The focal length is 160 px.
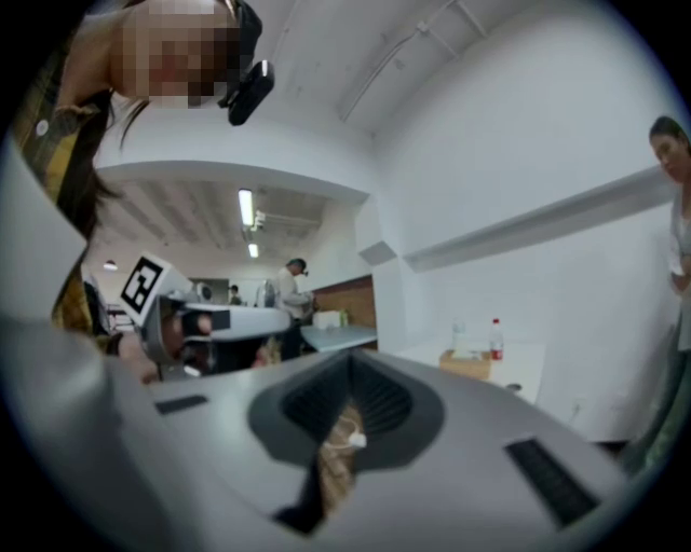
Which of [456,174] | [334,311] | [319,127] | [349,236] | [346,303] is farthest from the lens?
[334,311]

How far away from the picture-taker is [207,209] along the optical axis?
2.786 metres

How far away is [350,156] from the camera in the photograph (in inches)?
54.16

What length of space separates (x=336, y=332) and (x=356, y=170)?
172.5 centimetres

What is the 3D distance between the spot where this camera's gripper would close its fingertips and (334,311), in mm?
2845

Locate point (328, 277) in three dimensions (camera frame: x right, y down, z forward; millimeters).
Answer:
(-327, 79, 2758)

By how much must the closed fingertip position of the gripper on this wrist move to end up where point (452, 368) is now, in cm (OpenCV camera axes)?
(42.8, 33.0, 42.8)

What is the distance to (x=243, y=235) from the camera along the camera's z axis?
3.514 meters

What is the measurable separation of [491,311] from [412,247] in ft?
2.294

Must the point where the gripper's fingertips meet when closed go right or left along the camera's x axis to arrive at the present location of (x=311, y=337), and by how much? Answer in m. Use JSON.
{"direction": "left", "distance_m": 0.380}

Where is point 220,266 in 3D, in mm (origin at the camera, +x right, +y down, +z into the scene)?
(-4553, -220, 4986)

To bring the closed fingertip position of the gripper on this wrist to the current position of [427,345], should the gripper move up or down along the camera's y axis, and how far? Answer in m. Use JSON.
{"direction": "down", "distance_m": 0.445}

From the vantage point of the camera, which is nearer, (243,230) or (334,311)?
(334,311)

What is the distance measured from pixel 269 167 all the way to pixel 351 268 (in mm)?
1450

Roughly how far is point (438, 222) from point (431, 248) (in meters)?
0.197

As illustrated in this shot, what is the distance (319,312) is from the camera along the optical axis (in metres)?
3.414

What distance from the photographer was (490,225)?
2.312ft

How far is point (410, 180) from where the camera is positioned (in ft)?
3.899

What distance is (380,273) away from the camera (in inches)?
58.92

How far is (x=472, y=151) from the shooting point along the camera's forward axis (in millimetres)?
719

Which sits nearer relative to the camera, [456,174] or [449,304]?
[456,174]

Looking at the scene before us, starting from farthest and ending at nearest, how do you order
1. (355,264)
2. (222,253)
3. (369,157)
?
1. (222,253)
2. (355,264)
3. (369,157)

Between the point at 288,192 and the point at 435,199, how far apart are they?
2423mm

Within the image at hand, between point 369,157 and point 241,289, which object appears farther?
point 241,289

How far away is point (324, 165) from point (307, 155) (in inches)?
6.39

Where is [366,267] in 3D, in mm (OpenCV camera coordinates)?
(208, -57, 1813)

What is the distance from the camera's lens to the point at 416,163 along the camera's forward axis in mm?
1124
